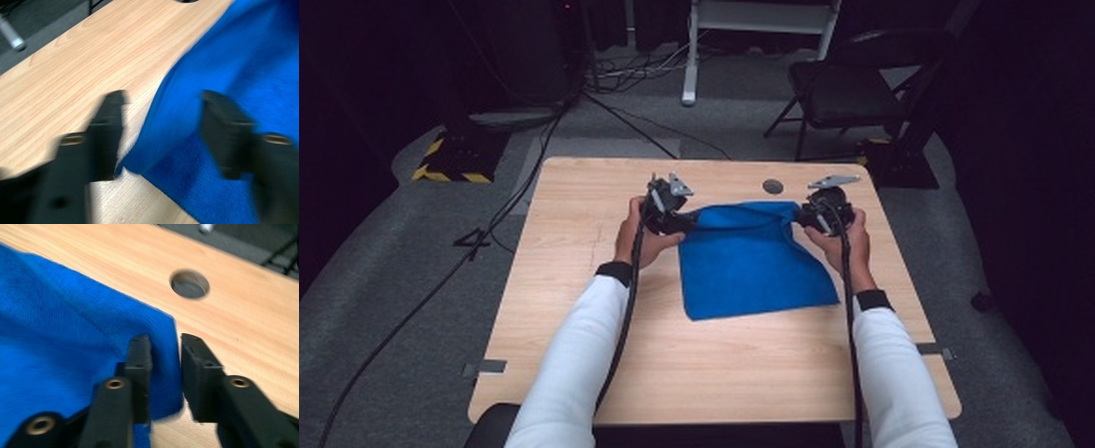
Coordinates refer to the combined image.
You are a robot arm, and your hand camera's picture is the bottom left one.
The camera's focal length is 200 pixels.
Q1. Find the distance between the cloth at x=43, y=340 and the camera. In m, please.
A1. Somewhere near 0.182 m.

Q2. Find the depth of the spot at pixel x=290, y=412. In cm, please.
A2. Close to 18.2 cm.

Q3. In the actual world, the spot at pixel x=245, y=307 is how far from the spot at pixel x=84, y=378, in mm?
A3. Approximately 194 mm.

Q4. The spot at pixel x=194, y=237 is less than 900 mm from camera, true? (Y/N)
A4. N

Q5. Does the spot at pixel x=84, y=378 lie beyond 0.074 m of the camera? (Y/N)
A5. Y

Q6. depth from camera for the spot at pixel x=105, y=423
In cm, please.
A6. Somewhere near 5.2 cm.

